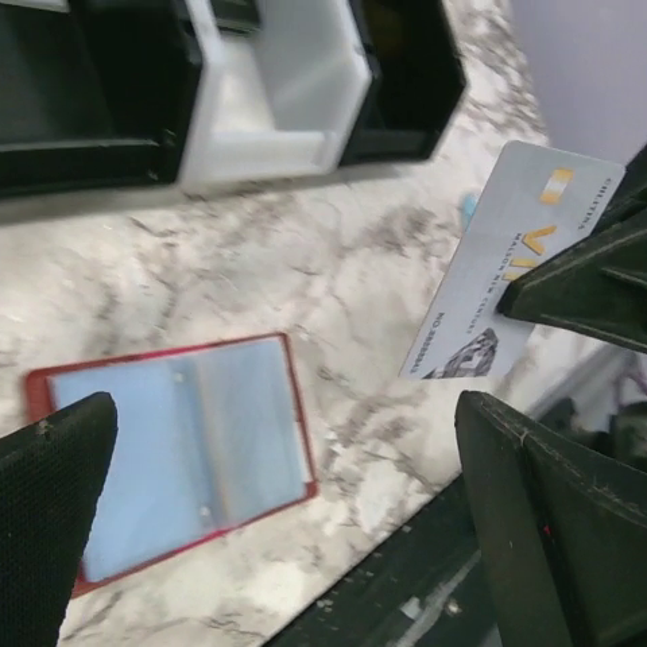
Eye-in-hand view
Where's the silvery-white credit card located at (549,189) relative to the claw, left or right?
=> Right
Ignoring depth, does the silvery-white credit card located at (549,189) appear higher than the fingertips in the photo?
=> Yes
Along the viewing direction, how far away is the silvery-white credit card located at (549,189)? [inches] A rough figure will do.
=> 7 inches
